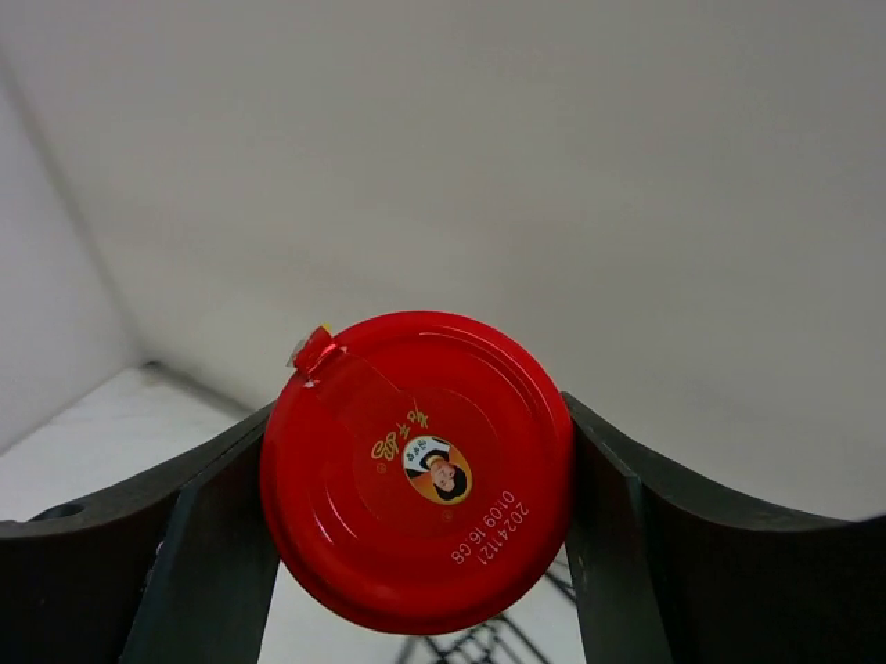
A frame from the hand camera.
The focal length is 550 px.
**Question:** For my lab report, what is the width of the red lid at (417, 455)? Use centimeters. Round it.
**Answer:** 6

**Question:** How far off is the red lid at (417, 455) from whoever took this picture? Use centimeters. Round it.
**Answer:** 11

